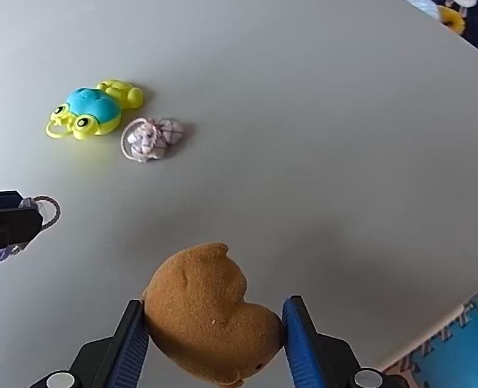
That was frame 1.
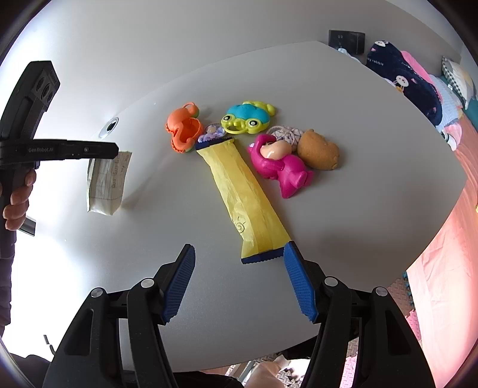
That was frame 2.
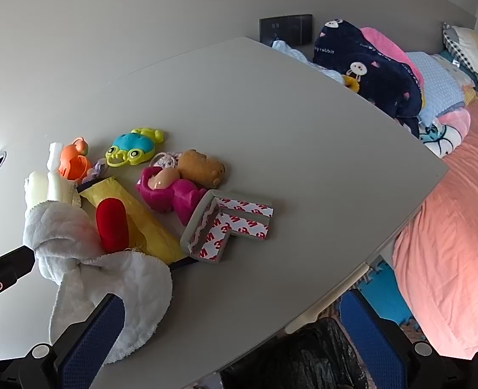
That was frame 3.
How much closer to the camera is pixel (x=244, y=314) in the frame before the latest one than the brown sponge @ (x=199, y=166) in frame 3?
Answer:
10.2cm.
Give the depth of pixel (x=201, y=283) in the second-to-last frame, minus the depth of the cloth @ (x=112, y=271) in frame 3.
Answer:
-2.7cm.
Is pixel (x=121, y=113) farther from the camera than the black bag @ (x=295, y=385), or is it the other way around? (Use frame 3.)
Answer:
The black bag @ (x=295, y=385).
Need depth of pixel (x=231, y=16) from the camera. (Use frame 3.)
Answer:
Approx. 46.5cm.
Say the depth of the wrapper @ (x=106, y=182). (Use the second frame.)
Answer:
Approx. 16.9cm.
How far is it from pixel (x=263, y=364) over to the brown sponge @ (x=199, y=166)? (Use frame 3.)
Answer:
Approx. 73.1cm.
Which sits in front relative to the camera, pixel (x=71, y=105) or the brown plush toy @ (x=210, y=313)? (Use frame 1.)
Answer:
The brown plush toy @ (x=210, y=313).
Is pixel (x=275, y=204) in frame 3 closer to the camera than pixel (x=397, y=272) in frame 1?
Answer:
No.
